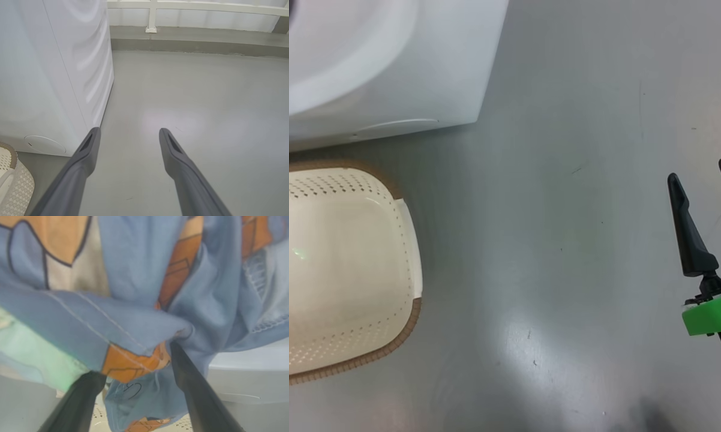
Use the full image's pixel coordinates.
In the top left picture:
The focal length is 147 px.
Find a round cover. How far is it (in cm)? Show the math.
Pixel: (44, 144)
Edge pixels: (25, 136), (64, 153)
Apparent span = √((64 - 25)² + (153 - 136)²) = 43 px
True span ≈ 10.5 cm
Distance from the camera = focal length × true span / apparent span = 147 × 10.5 / 43 = 35.9 cm
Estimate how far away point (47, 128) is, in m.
0.317
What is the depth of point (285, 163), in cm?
38.4
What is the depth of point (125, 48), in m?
0.875
